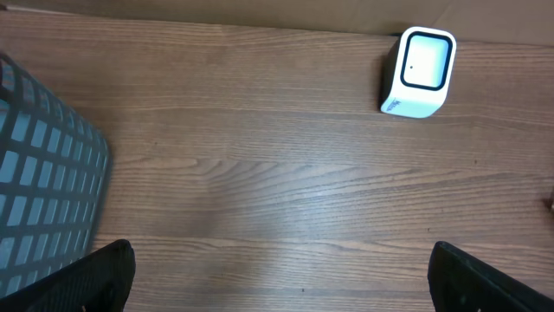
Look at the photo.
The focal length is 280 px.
sensor-to-pixel (204, 244) distance - 43.1 centimetres.
depth to pixel (343, 41) - 52.3 centimetres.
pixel (105, 80) camera range - 48.0 centimetres.
nearer of pixel (106, 280) and pixel (122, 61) - Pixel (106, 280).
pixel (145, 185) camera depth - 44.5 centimetres.
measured distance pixel (145, 185) to pixel (106, 280) - 39.9 centimetres.
